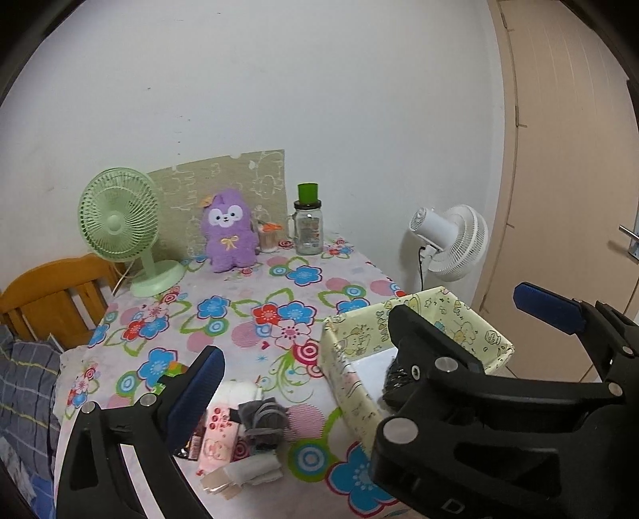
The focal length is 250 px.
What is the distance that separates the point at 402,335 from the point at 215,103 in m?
0.714

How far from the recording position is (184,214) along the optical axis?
0.616 metres

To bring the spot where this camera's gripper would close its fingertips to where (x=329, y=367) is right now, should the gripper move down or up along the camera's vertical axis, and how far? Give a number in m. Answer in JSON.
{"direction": "down", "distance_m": 0.069}

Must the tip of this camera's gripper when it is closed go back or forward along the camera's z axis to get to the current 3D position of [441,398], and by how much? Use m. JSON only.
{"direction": "back", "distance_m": 0.075}

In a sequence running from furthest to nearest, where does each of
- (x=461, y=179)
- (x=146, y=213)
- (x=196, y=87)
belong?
(x=461, y=179) > (x=196, y=87) > (x=146, y=213)

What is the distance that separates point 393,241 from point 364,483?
0.845 m

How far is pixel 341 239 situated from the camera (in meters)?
0.748

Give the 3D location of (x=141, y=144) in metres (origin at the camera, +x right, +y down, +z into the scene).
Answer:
(-0.502, -0.373, 0.466)

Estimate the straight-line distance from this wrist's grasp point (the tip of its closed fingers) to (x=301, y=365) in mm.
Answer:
236

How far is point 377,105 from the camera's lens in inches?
25.07

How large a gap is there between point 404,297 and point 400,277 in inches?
29.27

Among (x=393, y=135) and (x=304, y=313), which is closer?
(x=304, y=313)

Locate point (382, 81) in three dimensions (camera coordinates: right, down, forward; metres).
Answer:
(0.198, -0.647, 0.593)

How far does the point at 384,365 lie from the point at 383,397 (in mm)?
75

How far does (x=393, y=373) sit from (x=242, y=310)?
307mm

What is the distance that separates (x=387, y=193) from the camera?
2.654 ft

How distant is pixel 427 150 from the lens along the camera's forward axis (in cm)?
77.1

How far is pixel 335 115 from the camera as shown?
2.038 ft

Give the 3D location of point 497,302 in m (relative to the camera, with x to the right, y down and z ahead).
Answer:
(0.960, 0.128, 1.097)

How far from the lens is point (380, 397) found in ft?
0.937

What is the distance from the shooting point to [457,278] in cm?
75.1

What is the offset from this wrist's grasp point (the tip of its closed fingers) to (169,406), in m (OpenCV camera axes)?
(-0.054, 0.011, -0.064)

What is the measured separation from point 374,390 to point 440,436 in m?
0.277

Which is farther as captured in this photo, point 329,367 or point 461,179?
point 461,179

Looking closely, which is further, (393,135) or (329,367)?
(393,135)

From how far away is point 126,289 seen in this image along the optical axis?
1.727ft

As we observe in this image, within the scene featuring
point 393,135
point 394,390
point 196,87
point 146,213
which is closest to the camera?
point 394,390
